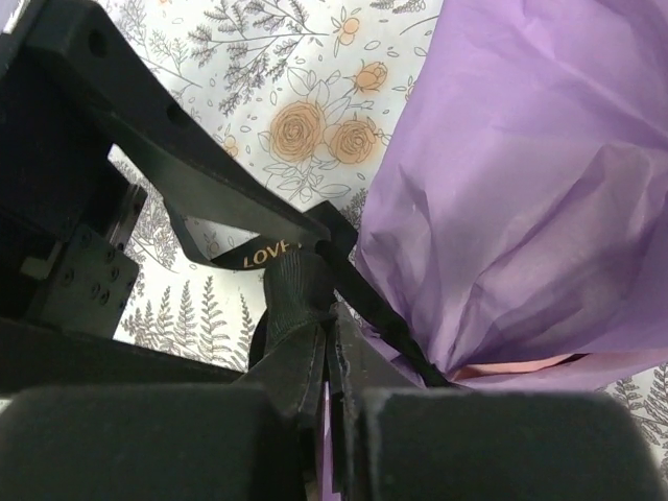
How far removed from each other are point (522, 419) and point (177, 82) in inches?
14.03

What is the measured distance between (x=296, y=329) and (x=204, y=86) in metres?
0.26

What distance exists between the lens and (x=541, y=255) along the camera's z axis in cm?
15.6

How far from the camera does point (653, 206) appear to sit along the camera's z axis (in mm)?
144

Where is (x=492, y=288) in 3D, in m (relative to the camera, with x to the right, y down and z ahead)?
(0.057, 0.014, 0.162)

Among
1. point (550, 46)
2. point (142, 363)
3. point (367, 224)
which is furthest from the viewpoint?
point (367, 224)

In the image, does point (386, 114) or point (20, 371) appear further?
point (386, 114)

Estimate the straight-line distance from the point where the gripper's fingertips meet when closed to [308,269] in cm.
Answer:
2.5

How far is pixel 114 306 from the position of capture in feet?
0.61

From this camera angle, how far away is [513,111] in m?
0.17

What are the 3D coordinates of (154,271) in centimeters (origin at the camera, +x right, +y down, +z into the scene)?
(-12.8, 1.5, 32.1)

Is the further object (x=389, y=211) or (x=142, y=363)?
(x=389, y=211)

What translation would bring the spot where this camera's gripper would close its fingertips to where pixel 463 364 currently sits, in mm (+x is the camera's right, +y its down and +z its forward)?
(53, 25, 30)

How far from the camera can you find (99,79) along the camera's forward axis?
0.13 m

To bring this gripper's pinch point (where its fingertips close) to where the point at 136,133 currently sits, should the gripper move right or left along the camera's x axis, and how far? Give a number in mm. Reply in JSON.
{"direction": "left", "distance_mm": 61}

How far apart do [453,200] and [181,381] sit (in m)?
0.12

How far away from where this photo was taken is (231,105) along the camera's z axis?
0.31 meters

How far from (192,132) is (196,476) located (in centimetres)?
14.8

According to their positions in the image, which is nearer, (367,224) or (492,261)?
(492,261)

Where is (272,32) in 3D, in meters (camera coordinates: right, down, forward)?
(-0.041, -0.146, 0.302)

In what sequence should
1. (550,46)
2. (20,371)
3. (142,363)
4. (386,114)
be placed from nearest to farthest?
(20,371) < (142,363) < (550,46) < (386,114)

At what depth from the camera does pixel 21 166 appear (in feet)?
0.41

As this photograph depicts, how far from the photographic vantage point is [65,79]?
129 millimetres

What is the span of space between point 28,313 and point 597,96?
8.07 inches

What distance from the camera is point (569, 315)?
0.512ft

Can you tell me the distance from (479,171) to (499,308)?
0.165 feet

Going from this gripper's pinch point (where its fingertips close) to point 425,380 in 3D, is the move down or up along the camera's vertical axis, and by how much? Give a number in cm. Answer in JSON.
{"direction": "down", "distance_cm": 3.2}
